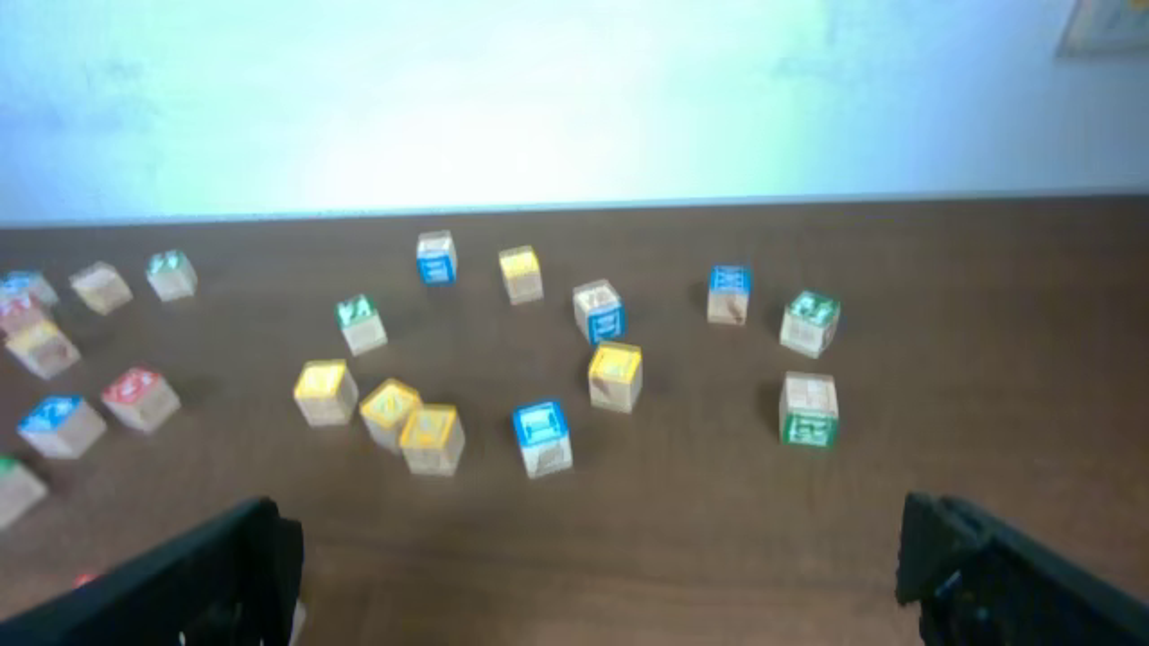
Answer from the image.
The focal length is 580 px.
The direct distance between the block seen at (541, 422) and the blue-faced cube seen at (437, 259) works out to 23.3cm.
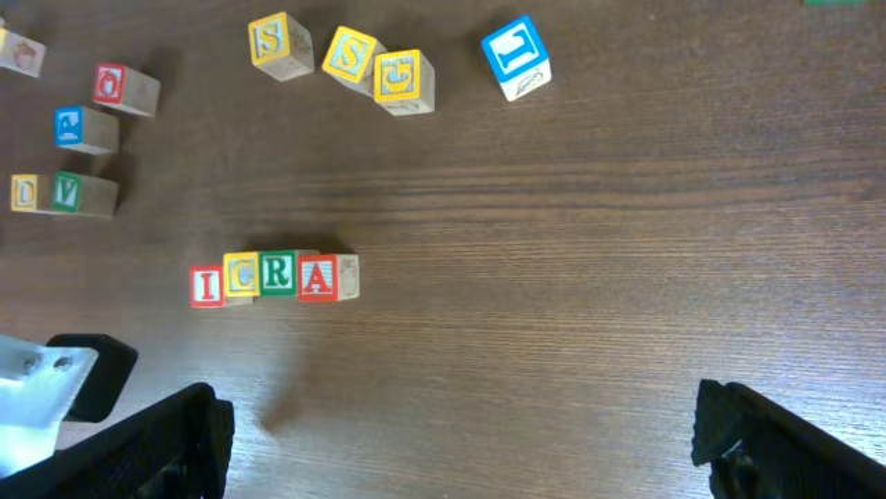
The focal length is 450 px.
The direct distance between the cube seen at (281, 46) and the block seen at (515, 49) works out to 16.0cm.
